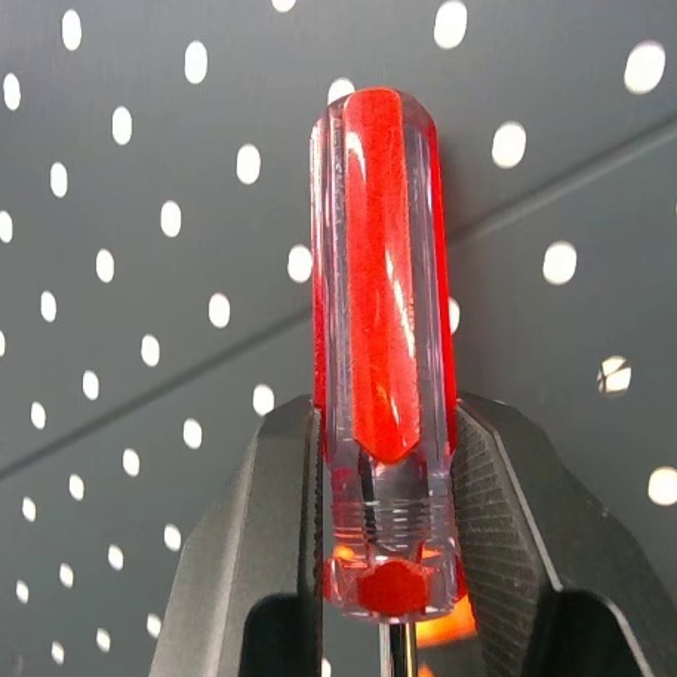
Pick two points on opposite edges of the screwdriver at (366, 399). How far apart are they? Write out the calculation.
Physical size: about 2.3 cm
Opposite edges: (314, 402), (455, 396)
Apparent size = sqrt((455 - 314)^2 + (402 - 396)^2) = 141 px
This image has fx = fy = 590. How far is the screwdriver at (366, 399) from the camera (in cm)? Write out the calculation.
Distance = focal length * physical size / apparent size = 590 * 2.3 / 141 = 9.6 cm
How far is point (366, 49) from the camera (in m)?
0.111
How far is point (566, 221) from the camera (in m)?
0.107
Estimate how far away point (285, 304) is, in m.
0.131
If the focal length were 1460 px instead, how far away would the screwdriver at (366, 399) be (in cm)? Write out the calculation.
Distance = focal length * physical size / apparent size = 1460 * 2.3 / 141 = 23.8 cm
